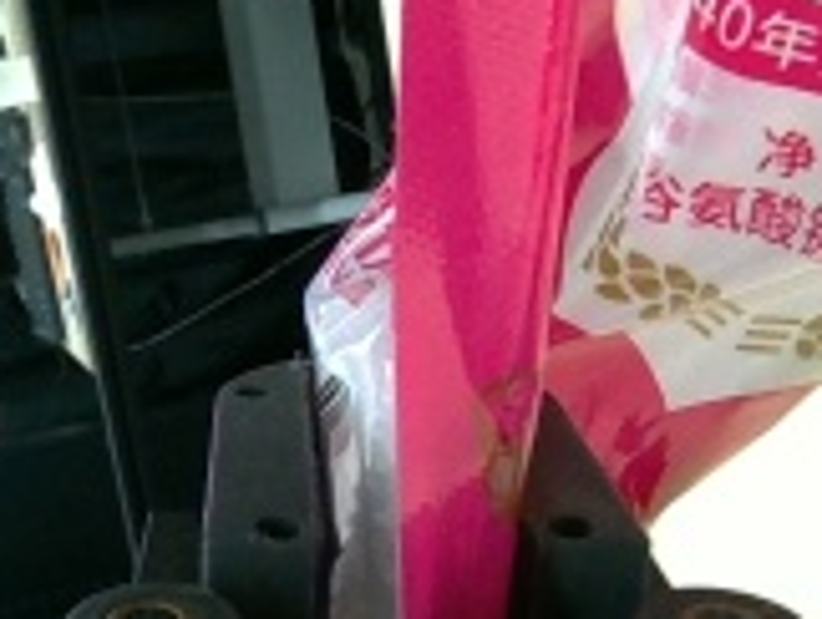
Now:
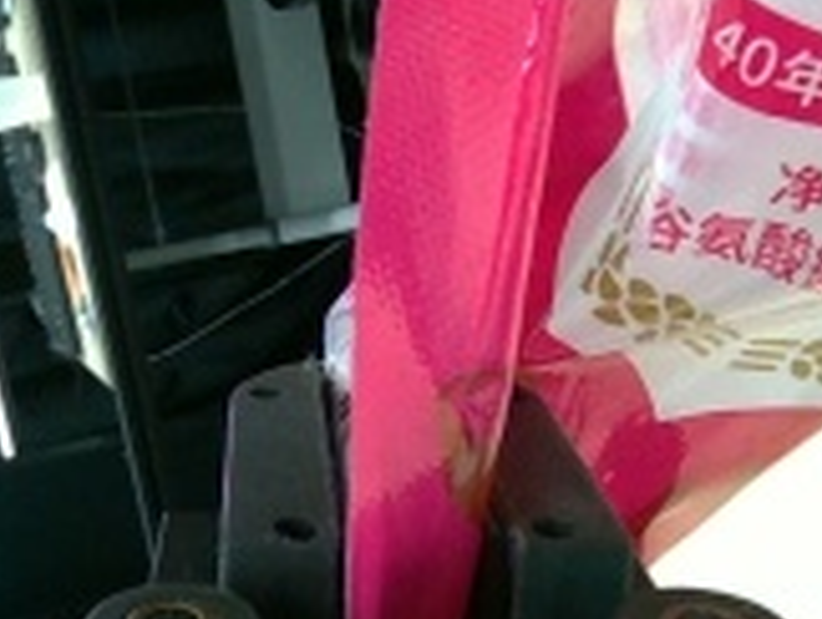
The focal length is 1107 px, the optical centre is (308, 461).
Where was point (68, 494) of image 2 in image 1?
[48, 481]
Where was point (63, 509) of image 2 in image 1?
[44, 496]
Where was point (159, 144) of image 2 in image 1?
[147, 131]
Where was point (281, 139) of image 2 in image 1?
[270, 128]
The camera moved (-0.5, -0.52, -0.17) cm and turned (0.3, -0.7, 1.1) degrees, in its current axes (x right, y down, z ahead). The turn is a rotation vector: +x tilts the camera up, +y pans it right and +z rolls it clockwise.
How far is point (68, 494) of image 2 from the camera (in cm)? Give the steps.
In image 1: (48, 481)
Lens distortion: small
Corrected for the turn = (48, 481) rotated by (-0.3, 0.7, -1.1) degrees = (63, 492)
Disparity in x = 63 - 68 = -5 px, too small to triangulate
Depth ≈ 172.7 cm
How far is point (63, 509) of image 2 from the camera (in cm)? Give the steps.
In image 1: (44, 496)
Lens distortion: small
Corrected for the turn = (44, 496) rotated by (-0.3, 0.7, -1.1) degrees = (59, 507)
Disparity in x = 59 - 63 = -4 px, too small to triangulate
Depth ≈ 174.7 cm
